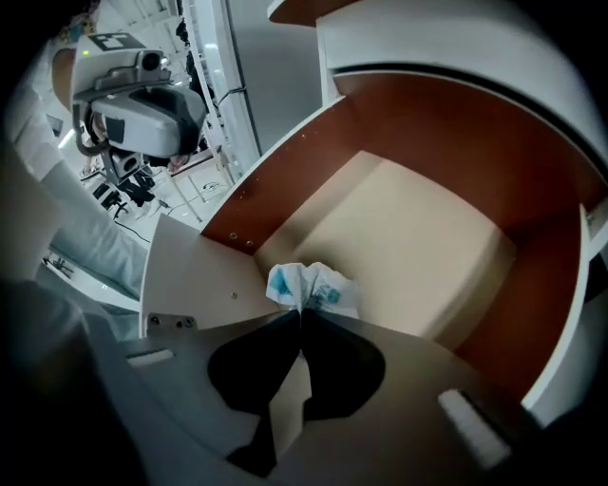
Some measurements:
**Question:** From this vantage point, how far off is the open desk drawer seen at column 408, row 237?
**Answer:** 14.8cm.

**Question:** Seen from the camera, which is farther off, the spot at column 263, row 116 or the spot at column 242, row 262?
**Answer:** The spot at column 263, row 116.

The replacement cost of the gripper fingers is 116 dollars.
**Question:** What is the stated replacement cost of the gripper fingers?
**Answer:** The stated replacement cost of the gripper fingers is 116 dollars.

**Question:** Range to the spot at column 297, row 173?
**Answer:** 20.1cm.

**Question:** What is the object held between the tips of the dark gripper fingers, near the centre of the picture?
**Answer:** A crumpled white and blue wrapper or tissue

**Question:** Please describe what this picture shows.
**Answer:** A gripper with dark fingers holds a crumpled white and blue item over an open drawer with reddish-brown inner sides and a beige base, while other robotic equipment is visible at the upper left.

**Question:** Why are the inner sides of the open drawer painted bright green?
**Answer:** The inner sides of the drawer are not bright green; most of them are reddish-brown.

